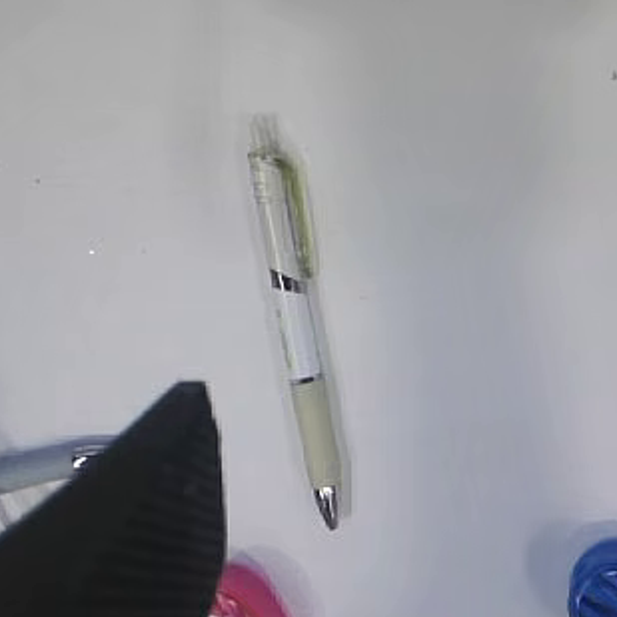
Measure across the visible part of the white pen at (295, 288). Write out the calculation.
Actual size ≈ 14.8 cm
Endpoints: (265, 121), (338, 522)
Size in pixels = √((338 − 265)² + (522 − 121)²) = 408 px
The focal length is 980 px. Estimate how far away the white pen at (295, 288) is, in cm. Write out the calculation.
Depth = focal length × actual size / size in pixels = 980 × 14.8 / 408 = 35.5 cm
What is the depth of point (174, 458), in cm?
10.0
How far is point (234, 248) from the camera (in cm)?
36.4
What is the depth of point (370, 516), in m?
0.358
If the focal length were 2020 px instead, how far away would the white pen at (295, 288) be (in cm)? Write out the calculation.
Depth = focal length × actual size / size in pixels = 2020 × 14.8 / 408 = 73.3 cm
